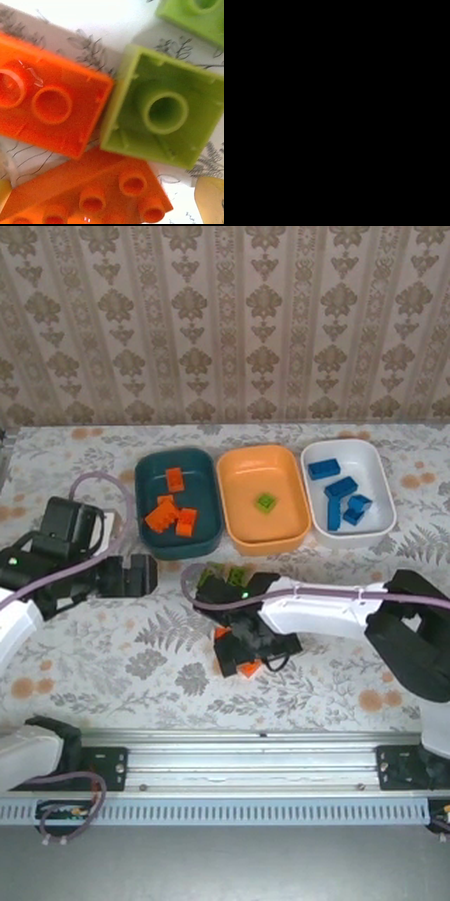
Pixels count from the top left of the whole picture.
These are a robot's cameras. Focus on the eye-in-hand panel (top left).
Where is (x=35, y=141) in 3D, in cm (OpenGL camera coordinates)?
(-2.7, -1.0, -6.8)

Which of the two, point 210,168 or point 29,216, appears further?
point 210,168

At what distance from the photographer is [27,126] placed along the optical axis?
0.227 ft

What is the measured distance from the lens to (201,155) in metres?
0.093

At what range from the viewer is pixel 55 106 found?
68 mm

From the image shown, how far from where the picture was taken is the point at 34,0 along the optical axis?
0.064m

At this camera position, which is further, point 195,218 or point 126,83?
point 195,218

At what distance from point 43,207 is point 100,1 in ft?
0.256

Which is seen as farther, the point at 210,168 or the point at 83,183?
the point at 210,168

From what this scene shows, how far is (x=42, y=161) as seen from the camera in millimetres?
87

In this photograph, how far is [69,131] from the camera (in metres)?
0.072

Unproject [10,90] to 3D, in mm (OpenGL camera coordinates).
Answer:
(-35, 7, -66)

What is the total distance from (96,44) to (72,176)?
51mm

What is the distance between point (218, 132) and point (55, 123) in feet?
0.231

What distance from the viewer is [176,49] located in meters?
0.074

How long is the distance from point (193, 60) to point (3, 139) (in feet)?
0.272

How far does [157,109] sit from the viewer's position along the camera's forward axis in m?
0.071
